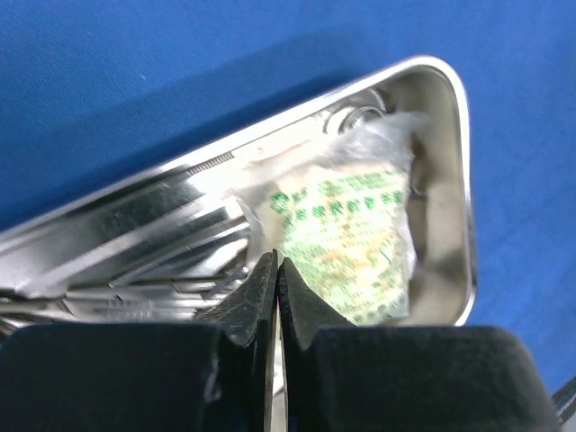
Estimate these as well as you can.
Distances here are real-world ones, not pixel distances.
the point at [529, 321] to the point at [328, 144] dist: 307 mm.
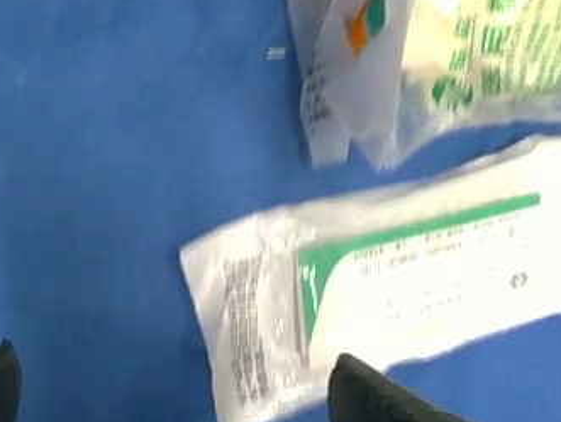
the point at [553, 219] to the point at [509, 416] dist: 68 mm.
